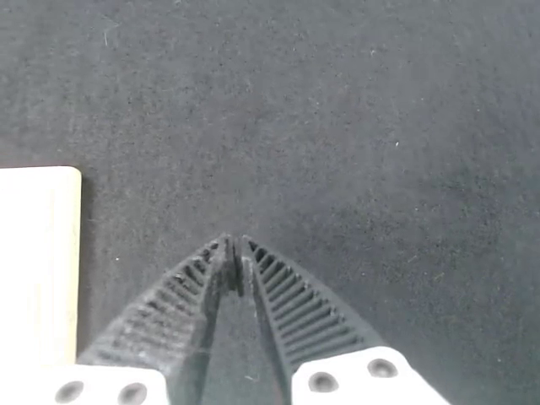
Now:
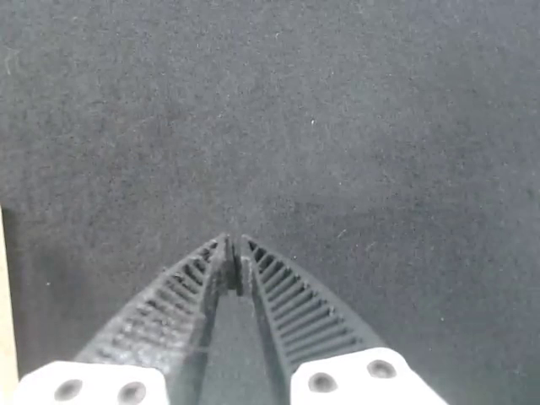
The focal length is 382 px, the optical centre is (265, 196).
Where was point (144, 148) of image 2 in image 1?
[229, 141]
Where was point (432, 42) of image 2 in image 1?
[523, 88]
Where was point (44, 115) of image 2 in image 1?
[135, 91]
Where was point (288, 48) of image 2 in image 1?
[382, 68]
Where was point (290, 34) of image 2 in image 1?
[387, 55]
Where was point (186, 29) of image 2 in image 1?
[286, 32]
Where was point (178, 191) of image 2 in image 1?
[256, 189]
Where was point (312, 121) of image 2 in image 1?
[397, 144]
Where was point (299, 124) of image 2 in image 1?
[384, 145]
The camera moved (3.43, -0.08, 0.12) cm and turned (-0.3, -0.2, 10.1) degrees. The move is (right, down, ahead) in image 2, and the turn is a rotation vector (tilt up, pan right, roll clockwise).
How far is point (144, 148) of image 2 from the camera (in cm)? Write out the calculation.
Same point in image 1: (229, 141)
Lens distortion: small
With the camera's turn undone = (229, 141) rotated by (0.3, 0.2, -10.1) degrees = (221, 146)
Parallax in x = 221 - 144 = 77 px
Pixels from centre = 221 - 265 = -44 px
Depth = (focal length × move right - pixels from centre × move ahead) / parallax = (382 × 3.43 - (-44) × 0.12) / 77 = (1310.26 - (-5.28)) / 77 = 1315.54 / 77 = 17.1 cm
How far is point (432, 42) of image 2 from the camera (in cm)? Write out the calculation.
Same point in image 1: (523, 88)
Lens distortion: small
With the camera's turn undone = (523, 88) rotated by (0.3, 0.2, -10.1) degrees = (502, 42)
Parallax in x = 502 - 432 = 70 px
Pixels from centre = 502 - 265 = 237 px
Depth = (focal length × move right - pixels from centre × move ahead) / parallax = (382 × 3.43 - 237 × 0.12) / 70 = (1310.26 - 28.44) / 70 = 1281.82 / 70 = 18.3 cm
